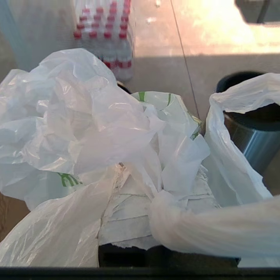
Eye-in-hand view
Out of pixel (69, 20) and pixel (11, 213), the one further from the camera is pixel (69, 20).
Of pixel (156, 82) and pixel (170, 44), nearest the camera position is pixel (156, 82).
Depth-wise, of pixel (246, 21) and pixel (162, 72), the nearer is pixel (162, 72).
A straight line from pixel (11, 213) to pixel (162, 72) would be 0.855 metres long.
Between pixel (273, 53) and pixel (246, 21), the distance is 0.321 metres.
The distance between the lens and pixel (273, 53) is 1.283 metres.
